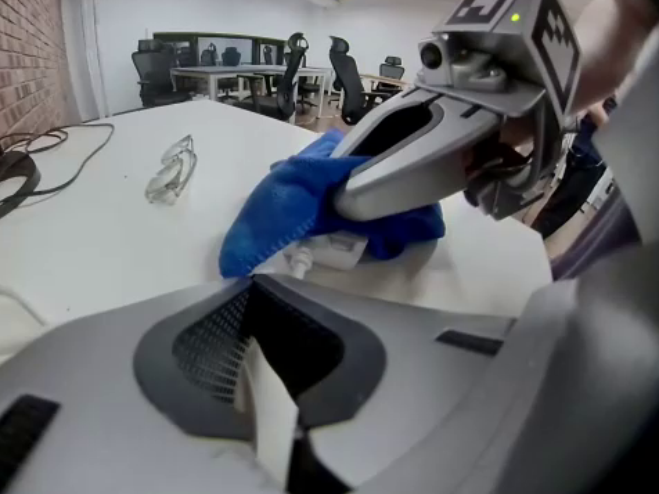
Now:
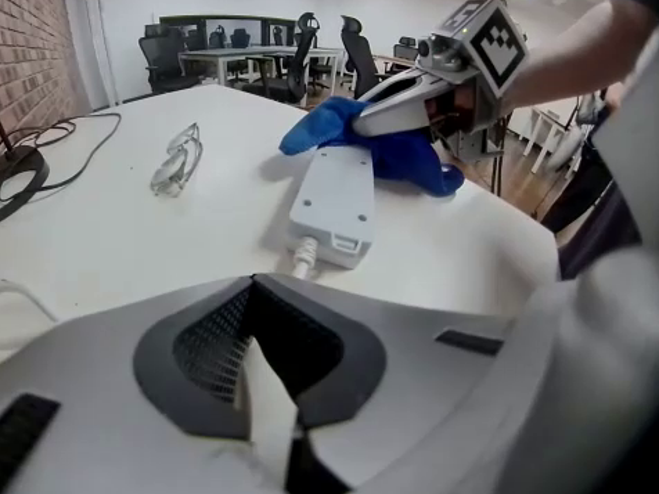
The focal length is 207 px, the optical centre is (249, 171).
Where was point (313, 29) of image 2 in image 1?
[302, 49]
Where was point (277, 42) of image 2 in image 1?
[267, 61]
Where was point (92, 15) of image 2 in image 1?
[86, 27]
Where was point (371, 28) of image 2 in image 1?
[358, 48]
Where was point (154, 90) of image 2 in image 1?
[145, 104]
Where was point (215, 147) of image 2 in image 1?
[209, 159]
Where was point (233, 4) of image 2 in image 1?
[224, 23]
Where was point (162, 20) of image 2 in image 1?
[155, 35]
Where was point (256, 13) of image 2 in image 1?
[247, 32]
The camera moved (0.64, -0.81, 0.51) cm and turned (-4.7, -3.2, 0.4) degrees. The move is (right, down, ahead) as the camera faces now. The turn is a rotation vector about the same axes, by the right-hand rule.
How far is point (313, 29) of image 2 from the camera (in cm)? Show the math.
Match in image 1: (302, 49)
Lens distortion: too large to triangulate
Depth ≈ 154.2 cm
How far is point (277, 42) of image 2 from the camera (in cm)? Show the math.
Match in image 1: (267, 61)
Lens distortion: too large to triangulate
Depth ≈ 399.4 cm
